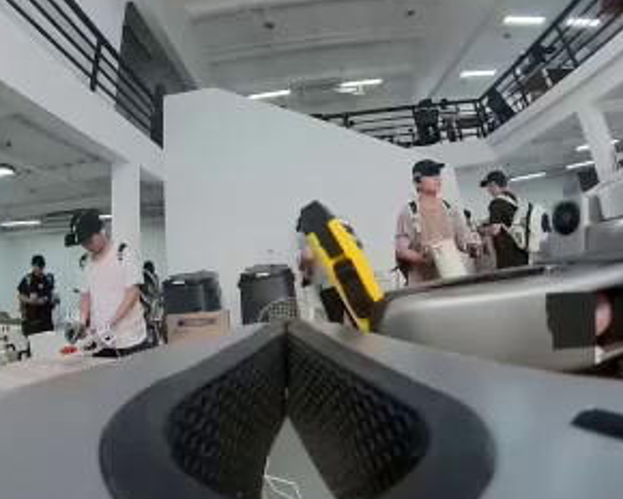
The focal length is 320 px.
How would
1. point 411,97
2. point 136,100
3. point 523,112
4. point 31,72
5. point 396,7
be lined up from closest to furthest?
point 31,72 < point 136,100 < point 523,112 < point 396,7 < point 411,97

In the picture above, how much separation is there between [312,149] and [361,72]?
217.55 inches

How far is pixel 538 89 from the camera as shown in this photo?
4582mm

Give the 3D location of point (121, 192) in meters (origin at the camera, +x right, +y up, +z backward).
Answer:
(-2.088, 0.559, -3.174)

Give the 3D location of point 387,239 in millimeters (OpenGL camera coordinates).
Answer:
(1011, 112, -4288)

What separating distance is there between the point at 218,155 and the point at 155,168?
0.868 meters

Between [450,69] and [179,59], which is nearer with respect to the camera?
[179,59]

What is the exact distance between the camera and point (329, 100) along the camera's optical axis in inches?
353.70

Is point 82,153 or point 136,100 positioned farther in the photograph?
point 136,100

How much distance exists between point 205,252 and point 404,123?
513.4cm

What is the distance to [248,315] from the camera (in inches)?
134.68

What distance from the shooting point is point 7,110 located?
1762 millimetres

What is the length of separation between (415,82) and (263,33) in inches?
193.72

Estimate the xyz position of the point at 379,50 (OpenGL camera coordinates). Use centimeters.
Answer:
(186.5, 508.9, -731.0)

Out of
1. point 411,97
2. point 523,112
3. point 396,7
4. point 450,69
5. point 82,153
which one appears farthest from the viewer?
point 411,97

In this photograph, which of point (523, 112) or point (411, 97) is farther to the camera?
point (411, 97)

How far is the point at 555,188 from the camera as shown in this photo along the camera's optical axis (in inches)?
331.76

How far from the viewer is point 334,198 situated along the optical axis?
4.257 metres

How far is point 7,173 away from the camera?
265.2cm

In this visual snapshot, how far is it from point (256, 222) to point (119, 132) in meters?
1.992

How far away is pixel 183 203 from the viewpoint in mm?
4101

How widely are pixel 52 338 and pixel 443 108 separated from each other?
297.94 inches

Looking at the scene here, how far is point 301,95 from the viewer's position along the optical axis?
8.667 meters
